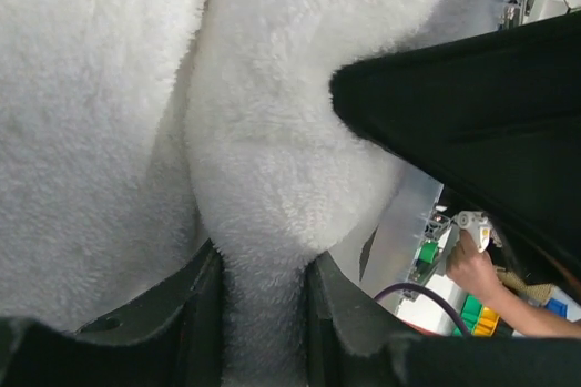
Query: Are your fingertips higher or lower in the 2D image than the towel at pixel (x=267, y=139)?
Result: Lower.
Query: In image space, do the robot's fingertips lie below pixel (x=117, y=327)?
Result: No.
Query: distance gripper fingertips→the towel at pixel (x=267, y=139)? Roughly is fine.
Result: About 4 cm.
